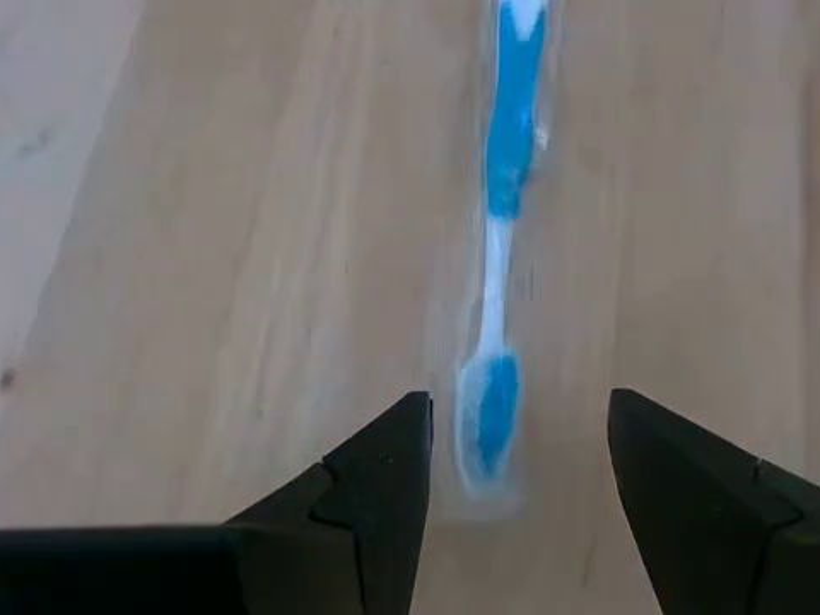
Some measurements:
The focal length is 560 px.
Input: how far do I still have to push forward to be even with the toothbrush
Output: 2.4cm
Input: How far apart sideways are the gripper tips and the toothbrush, and in what direction?
Output: 0.4cm left
